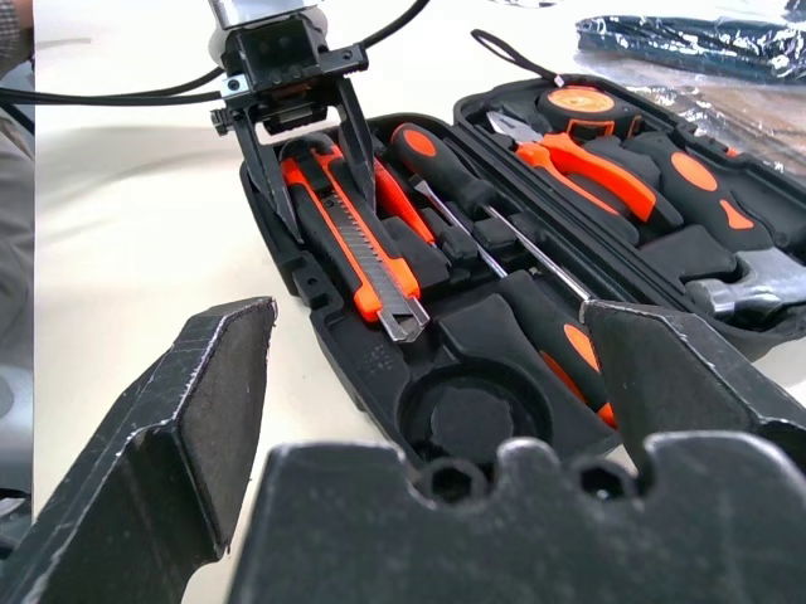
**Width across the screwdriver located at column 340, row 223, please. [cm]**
3.4

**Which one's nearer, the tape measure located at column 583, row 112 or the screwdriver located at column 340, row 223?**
screwdriver

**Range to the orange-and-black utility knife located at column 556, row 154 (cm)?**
31.5

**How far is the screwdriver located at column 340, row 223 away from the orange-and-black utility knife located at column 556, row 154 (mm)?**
152

